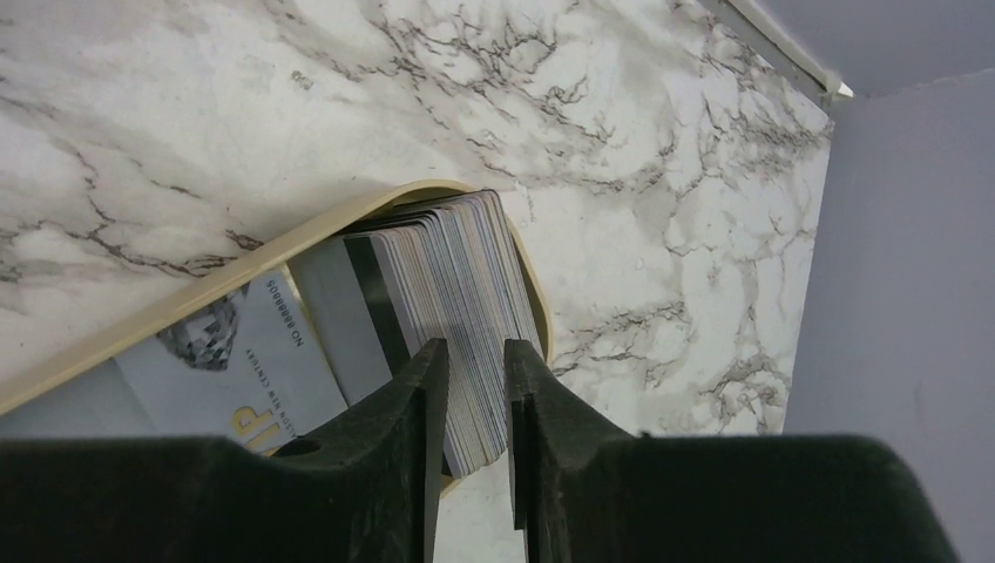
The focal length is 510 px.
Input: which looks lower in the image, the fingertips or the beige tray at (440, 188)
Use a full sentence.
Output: In the image, the fingertips appear lower than the beige tray at (440, 188).
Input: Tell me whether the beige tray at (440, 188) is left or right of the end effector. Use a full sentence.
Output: Measured against the claw, the beige tray lies left.
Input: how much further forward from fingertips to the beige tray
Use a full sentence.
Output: Moving straight along its axis, the tool tip reaches the level of the beige tray after 52 millimetres.
